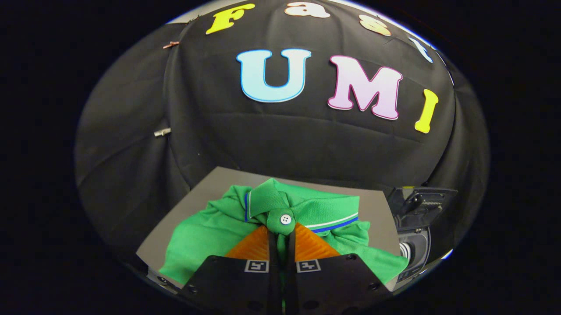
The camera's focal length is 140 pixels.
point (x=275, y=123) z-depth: 26.1 in
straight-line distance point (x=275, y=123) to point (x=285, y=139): 4.3 in
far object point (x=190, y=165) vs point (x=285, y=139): Point (x=190, y=165)
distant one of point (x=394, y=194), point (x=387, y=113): Point (x=394, y=194)
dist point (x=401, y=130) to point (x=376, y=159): 9.9 in
